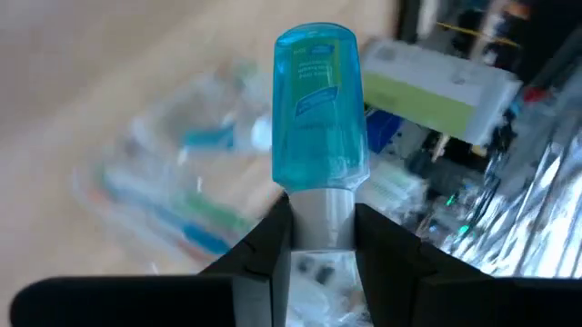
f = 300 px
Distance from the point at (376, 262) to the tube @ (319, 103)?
0.051 m

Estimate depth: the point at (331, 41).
0.100 m

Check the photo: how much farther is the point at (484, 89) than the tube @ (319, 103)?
0.283 m

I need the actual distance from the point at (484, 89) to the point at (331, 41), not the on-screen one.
0.370 m

